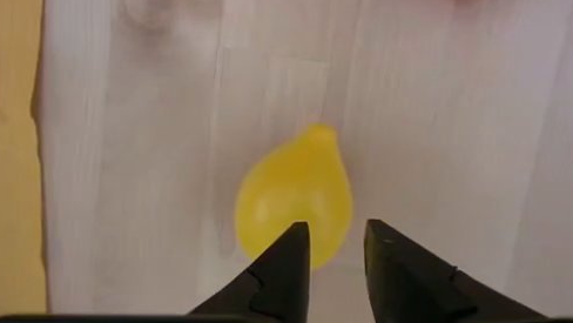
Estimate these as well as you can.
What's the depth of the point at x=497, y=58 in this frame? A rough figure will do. That's 15cm.
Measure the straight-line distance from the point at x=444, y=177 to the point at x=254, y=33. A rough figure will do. I'd say 10cm.
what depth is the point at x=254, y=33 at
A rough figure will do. About 15cm from the camera.
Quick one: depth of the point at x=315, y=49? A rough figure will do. Looks like 15cm.
